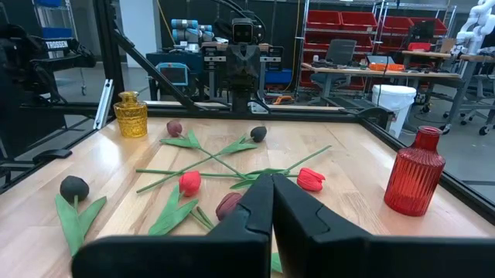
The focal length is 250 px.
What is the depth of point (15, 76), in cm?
68.1
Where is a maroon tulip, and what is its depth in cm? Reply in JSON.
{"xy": [174, 127], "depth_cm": 60.0}
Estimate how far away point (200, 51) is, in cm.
270.8
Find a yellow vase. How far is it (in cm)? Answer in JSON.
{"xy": [131, 109], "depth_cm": 57.9}
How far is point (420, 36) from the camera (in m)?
4.13
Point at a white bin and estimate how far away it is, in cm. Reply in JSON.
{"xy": [397, 96], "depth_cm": 266.9}
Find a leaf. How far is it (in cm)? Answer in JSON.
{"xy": [67, 212], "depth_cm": 30.7}
